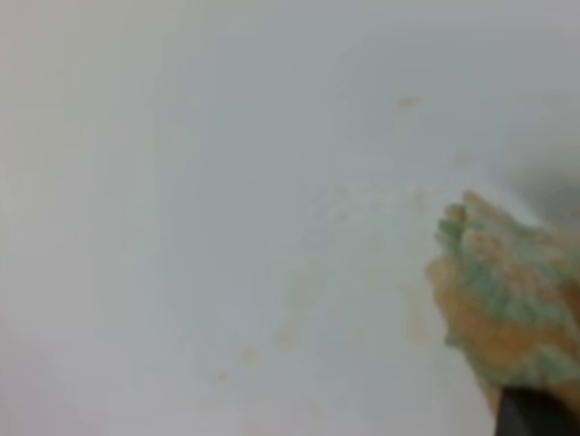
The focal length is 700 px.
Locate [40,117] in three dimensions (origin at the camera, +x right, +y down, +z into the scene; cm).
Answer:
(-8.8, -3.5, 24.9)

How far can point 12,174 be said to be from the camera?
0.25 meters

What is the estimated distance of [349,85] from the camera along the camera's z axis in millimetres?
203

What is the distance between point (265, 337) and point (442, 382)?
1.89 inches

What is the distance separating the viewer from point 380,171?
0.617ft

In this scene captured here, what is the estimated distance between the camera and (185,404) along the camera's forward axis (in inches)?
7.47

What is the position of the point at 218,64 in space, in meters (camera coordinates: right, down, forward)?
(-0.023, -0.049, 0.226)

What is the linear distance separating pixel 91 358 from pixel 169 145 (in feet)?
0.23

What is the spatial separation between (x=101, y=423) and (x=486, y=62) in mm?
146

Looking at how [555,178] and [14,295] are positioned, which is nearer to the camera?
[555,178]

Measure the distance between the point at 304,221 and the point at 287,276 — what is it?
16 millimetres

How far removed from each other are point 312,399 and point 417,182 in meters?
0.06

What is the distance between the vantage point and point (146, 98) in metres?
0.23

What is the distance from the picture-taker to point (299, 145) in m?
0.20

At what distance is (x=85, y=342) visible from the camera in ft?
0.69

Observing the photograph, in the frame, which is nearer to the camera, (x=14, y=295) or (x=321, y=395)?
(x=321, y=395)

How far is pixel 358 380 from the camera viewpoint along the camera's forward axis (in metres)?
0.17

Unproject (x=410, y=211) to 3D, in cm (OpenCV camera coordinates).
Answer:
(3.1, -0.2, 18.1)

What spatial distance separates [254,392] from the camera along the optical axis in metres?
0.18

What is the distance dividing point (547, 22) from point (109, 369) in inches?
6.01

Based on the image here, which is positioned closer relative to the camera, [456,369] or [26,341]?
[456,369]
